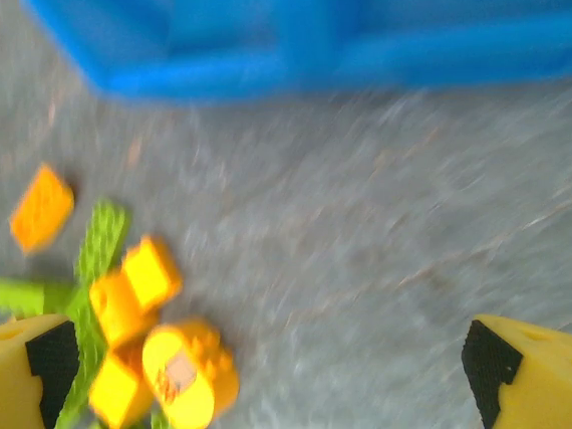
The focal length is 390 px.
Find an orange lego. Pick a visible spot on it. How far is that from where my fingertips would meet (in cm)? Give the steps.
Where the fingertips would meet: at (269, 332), depth ≈ 9.3 cm
Orange lego: at (44, 208), depth ≈ 32.1 cm
Ahead = object depth − fingertip depth = 32.1 − 9.3 = 22.8 cm
Right of the fingertips ≈ -18.5 cm
Down from the fingertips ≈ -1.6 cm
Distance = √(ahead² + right² + down²) = √(22.8² + (-18.5)² + (-1.6)²) = 29.4 cm
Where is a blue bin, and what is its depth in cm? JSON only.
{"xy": [218, 22], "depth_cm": 28.9}
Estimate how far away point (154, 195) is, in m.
0.301
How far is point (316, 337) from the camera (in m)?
0.238
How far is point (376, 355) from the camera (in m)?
0.222
